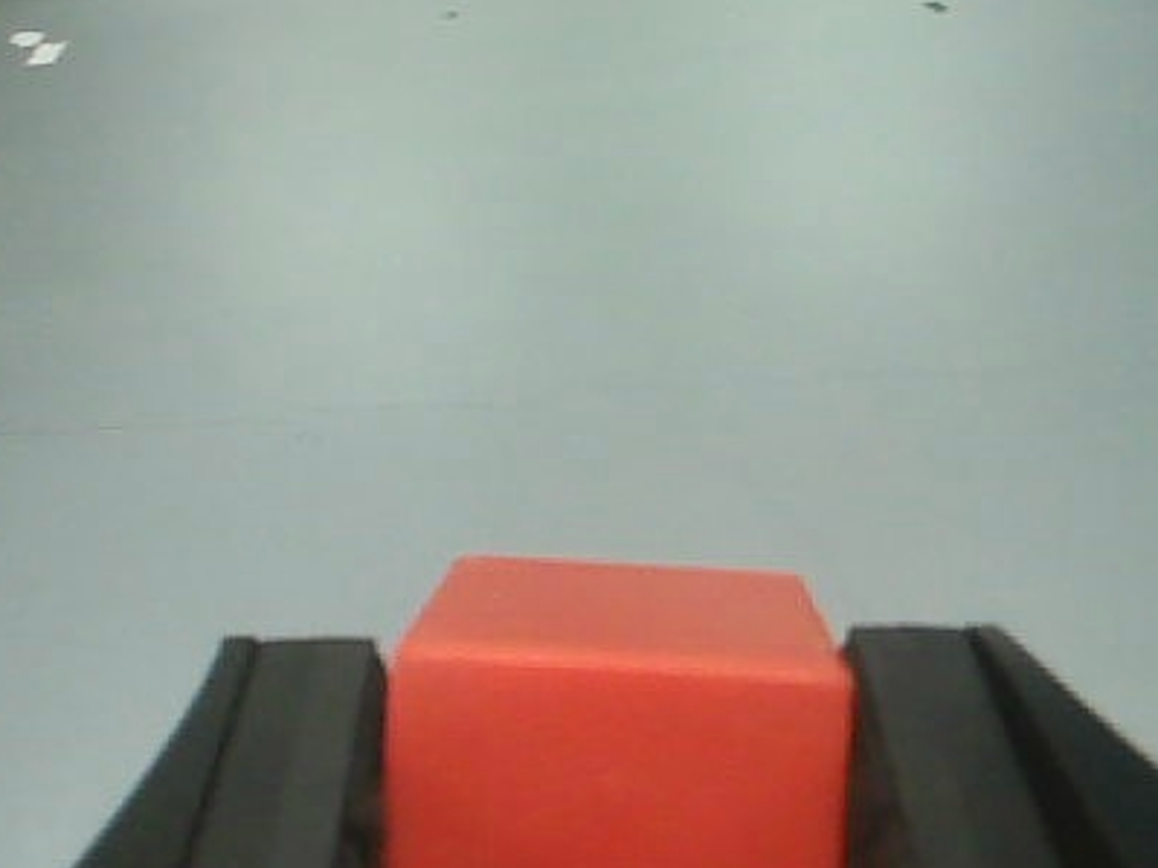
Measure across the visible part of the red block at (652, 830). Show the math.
Actual size ≈ 3.3 cm
Opposite edges: (386, 819), (844, 838)
Size in pixels = √((844 − 386)² + (838 − 819)²) = 458 px
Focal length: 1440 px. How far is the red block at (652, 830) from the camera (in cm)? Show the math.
Distance = focal length × actual size / size in pixels = 1440 × 3.3 / 458 = 10.4 cm
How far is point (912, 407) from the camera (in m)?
1.410
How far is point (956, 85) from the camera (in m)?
1.783
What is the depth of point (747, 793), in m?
0.105
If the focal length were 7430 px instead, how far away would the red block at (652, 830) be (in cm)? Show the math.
Distance = focal length × actual size / size in pixels = 7430 × 3.3 / 458 = 53.5 cm
